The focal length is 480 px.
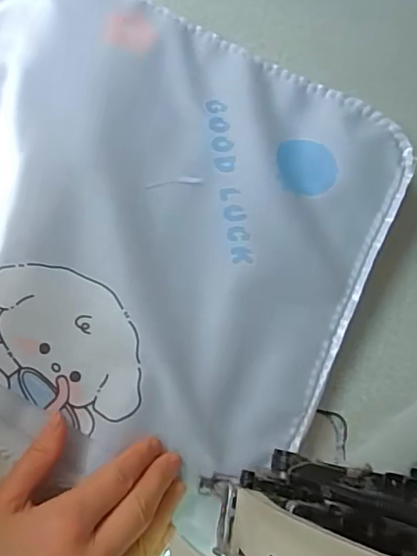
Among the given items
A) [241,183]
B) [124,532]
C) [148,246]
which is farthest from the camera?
[241,183]

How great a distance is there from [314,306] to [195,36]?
0.806ft

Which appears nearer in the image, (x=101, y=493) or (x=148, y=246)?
(x=101, y=493)

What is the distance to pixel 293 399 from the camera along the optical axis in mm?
370

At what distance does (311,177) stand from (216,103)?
0.316ft

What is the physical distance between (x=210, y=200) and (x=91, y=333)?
13.9cm

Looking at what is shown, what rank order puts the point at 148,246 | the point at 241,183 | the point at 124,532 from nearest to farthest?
the point at 124,532 < the point at 148,246 < the point at 241,183

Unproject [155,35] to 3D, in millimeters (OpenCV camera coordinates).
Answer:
(-47, -205, 395)

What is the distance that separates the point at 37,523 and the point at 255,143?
313 mm

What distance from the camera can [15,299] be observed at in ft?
1.029

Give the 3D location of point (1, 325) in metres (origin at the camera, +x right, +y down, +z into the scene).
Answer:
(-0.142, 0.033, 0.308)

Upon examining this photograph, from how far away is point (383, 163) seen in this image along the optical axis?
1.378 feet

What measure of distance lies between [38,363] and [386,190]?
0.987 ft

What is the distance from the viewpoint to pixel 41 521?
0.850ft

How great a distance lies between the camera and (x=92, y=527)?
0.265 m

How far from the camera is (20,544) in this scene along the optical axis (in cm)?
25.3

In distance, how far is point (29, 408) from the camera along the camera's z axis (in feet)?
1.013

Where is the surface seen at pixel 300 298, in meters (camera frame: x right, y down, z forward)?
(0.063, 0.014, 0.385)

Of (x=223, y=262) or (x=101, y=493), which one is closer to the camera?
(x=101, y=493)

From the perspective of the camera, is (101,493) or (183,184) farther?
(183,184)

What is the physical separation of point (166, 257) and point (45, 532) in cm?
19.4

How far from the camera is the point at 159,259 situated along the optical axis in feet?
1.169

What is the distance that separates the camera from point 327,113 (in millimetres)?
422
